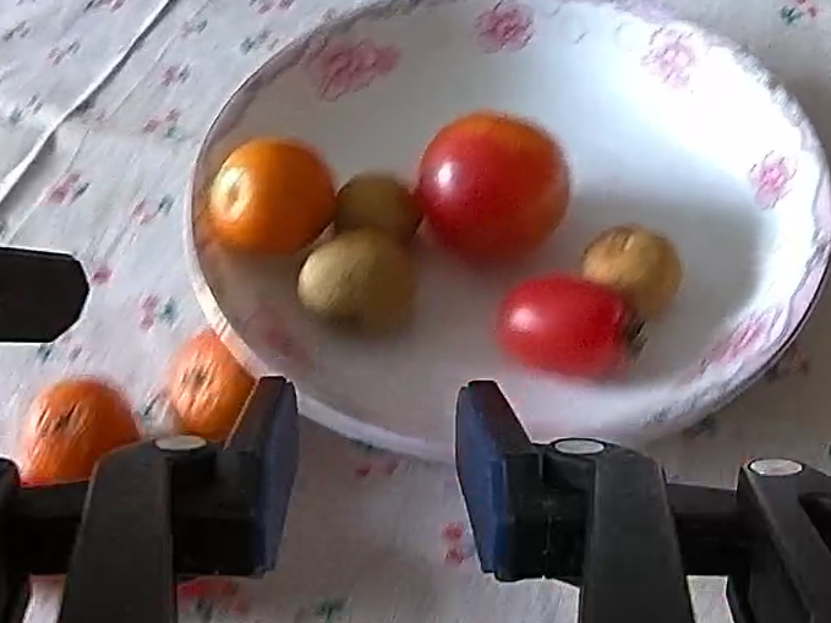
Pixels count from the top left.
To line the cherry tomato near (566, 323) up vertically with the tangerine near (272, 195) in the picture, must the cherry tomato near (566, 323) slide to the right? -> no
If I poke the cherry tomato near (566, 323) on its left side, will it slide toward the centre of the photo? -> no
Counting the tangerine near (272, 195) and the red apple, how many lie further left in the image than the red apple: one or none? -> one
